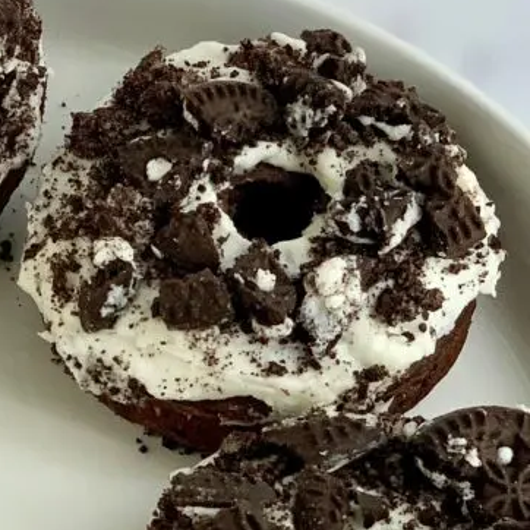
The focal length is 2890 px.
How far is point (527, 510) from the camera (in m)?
0.451
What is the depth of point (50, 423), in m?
0.498
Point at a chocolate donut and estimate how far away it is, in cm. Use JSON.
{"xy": [258, 242], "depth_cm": 48.5}
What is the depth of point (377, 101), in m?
0.494
